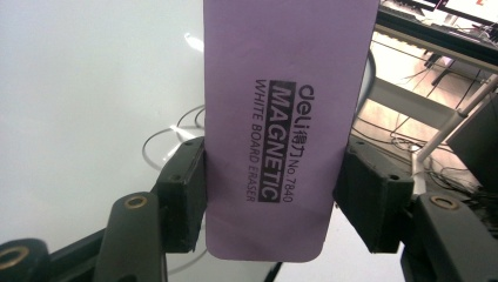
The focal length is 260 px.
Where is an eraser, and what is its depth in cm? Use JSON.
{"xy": [285, 47], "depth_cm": 7.7}
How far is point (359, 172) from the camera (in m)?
0.077
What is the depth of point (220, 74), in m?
0.081
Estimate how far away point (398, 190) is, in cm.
6.6
